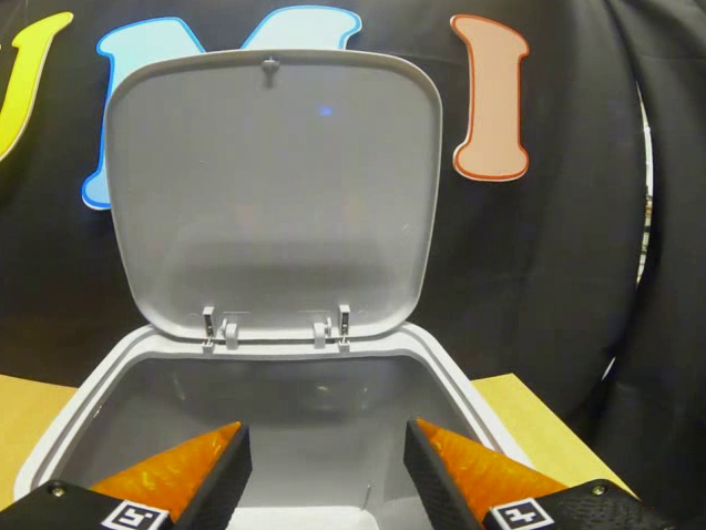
Depth-wise, the surface at 167,340 or the surface at 191,508: which comes first? Answer: the surface at 191,508
Let me know the depth of the surface at 415,333. Roughly is fine. Answer: 0.23 metres
For this image, determine the depth of the lid at 274,190. Roughly is fine. Answer: 0.19 metres
Compare the depth of the surface at 198,33 and the surface at 572,92. Which is farther? Answer: the surface at 572,92
Compute the norm of the vector from the lid at 274,190 to the surface at 572,92. Roughly is fine. Answer: 0.60 metres
Seen from the camera, which is farther off, the surface at 370,73 or the surface at 309,468? Answer: the surface at 309,468
